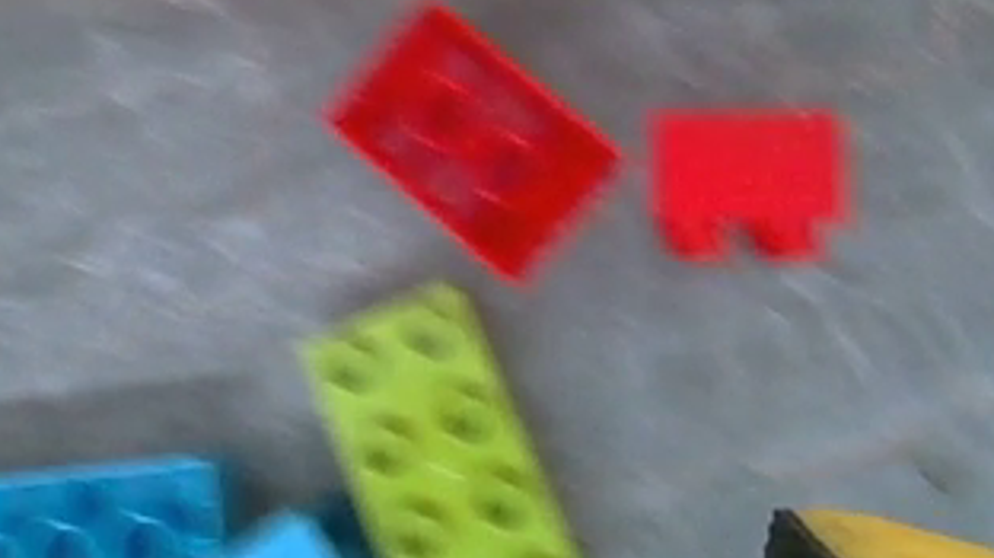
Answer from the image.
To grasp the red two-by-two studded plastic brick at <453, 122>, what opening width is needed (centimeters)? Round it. About 3 cm across.
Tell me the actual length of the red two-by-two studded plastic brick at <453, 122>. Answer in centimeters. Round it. It's about 5 cm long.
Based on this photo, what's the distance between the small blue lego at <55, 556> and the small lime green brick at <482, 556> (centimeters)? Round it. About 8 cm apart.
